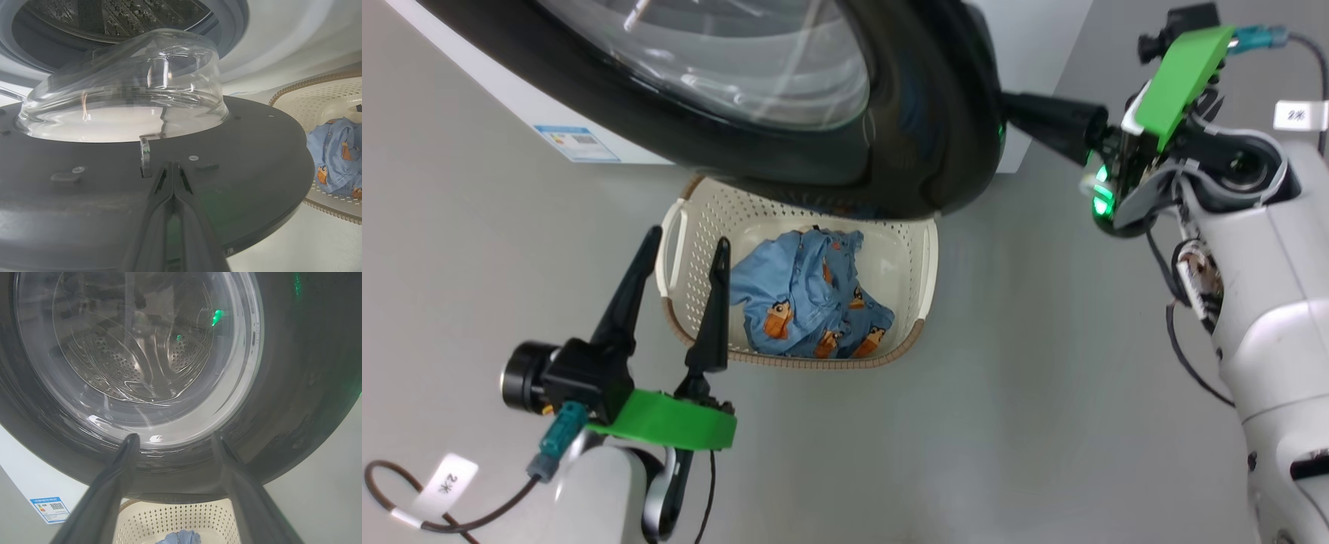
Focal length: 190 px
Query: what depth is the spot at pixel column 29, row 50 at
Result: 22.0 centimetres
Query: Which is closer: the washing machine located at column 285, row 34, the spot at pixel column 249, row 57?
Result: The washing machine located at column 285, row 34
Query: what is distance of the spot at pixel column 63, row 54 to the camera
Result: 27.0 centimetres
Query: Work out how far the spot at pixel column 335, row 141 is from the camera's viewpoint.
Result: 35.5 centimetres
